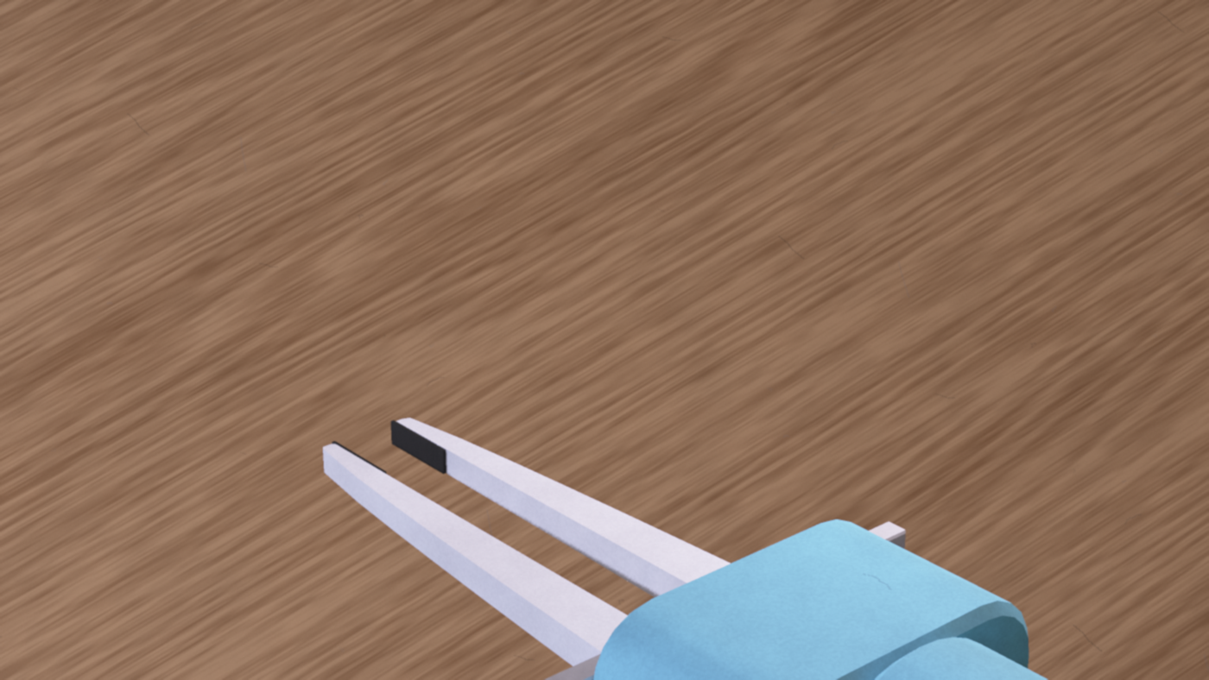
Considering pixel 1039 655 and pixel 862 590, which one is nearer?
pixel 862 590

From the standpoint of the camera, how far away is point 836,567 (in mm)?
461

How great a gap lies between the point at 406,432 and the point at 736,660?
158 mm

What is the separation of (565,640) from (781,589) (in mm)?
53

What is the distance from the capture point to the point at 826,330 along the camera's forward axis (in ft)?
5.559

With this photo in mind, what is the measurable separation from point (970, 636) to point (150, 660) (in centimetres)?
122.7

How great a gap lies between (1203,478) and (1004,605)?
1244 millimetres

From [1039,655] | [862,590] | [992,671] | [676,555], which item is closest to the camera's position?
[992,671]

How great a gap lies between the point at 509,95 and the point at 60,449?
435 millimetres

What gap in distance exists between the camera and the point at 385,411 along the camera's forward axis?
1671 millimetres

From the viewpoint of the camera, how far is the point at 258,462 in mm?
1656

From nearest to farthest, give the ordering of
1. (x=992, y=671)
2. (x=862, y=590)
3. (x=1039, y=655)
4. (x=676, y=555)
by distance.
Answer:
(x=992, y=671)
(x=862, y=590)
(x=676, y=555)
(x=1039, y=655)

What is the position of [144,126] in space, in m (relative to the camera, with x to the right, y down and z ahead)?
(-0.355, -0.165, 1.769)

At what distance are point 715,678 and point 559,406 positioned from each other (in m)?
1.245

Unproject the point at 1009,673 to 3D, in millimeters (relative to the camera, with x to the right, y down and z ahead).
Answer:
(74, 61, 422)

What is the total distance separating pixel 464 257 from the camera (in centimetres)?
172.1

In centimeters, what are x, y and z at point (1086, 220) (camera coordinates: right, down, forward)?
(36.4, -9.0, 173.0)

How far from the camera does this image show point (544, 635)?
1.596 ft

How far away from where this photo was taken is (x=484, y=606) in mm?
1611

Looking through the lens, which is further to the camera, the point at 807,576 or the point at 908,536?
the point at 908,536

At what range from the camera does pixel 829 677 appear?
0.424 meters

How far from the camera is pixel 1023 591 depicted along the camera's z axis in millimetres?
1612

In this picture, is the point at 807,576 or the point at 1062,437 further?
the point at 1062,437
